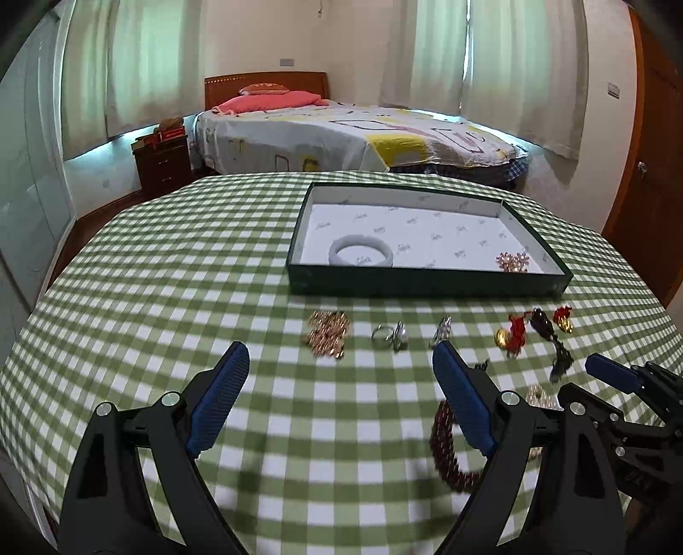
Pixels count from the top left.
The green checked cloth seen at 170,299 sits 0.228 m from the camera.
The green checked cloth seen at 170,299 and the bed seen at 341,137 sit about 0.578 m from each other.
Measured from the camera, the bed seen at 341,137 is 0.621 m away.
